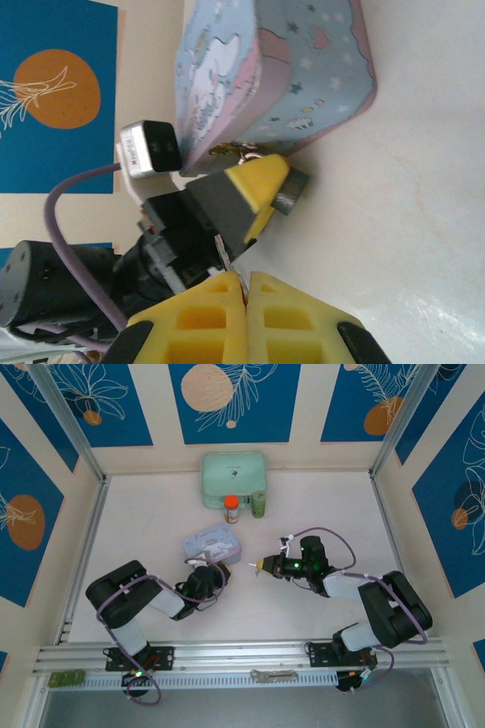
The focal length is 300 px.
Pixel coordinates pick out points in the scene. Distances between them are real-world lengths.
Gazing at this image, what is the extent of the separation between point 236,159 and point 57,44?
0.592m

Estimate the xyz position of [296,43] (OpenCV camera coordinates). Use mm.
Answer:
(28, -69, 147)

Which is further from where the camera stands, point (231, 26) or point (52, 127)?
point (52, 127)

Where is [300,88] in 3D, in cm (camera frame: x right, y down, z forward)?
(3.0, -4.5, 14.7)

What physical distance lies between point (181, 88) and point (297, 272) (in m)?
0.189

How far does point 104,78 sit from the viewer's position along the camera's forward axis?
25.63 inches

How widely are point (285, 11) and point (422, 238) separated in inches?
5.06

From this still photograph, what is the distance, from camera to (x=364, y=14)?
17.4 centimetres

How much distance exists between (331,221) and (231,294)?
134 mm

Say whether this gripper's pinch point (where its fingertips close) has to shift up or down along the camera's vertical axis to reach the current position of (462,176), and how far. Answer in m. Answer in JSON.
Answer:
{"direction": "up", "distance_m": 0.036}

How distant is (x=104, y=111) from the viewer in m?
0.663

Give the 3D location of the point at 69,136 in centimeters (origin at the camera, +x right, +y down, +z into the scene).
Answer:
(-37.4, -9.8, 64.5)

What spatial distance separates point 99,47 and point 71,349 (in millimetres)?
598

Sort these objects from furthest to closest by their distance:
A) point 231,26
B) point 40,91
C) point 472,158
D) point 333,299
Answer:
point 40,91 > point 333,299 > point 231,26 > point 472,158

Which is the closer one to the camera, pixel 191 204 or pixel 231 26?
pixel 231 26

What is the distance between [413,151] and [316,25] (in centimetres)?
8.1

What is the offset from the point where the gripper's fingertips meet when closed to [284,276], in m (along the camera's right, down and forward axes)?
(0.035, 0.046, 0.154)

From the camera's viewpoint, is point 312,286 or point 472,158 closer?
point 472,158

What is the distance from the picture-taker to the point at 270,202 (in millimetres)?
202

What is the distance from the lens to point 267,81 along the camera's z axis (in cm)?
13.9

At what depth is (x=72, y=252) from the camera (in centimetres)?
19.3

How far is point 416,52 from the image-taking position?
14.3 cm

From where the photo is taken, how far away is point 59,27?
1.973ft

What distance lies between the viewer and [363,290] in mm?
170

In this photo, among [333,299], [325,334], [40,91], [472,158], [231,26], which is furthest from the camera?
[40,91]

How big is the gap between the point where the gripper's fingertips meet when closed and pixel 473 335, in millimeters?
99

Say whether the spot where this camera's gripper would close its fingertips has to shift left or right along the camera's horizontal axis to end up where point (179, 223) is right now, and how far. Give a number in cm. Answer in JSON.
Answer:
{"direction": "left", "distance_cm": 4.4}
